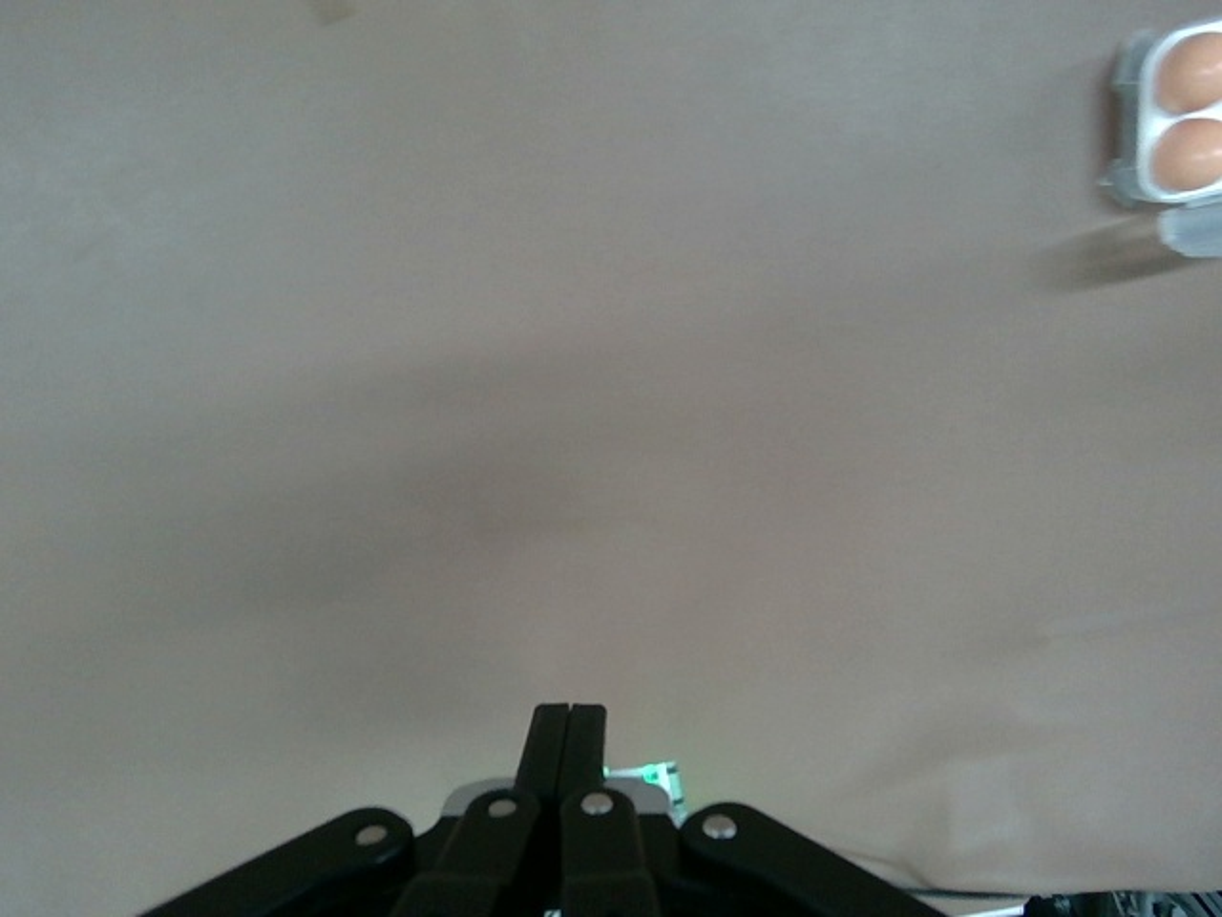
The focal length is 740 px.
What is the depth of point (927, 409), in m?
0.547
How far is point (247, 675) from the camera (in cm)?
63.8
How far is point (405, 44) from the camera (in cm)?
46.2
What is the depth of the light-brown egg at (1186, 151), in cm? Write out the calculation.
True size ≈ 4.0 cm
Edges: (1186, 119), (1186, 190)
Size in the image = 190 − 119 = 71 px
Depth = focal length × true size ÷ size in the image = 740 × 4.0 ÷ 71 = 41.7 cm
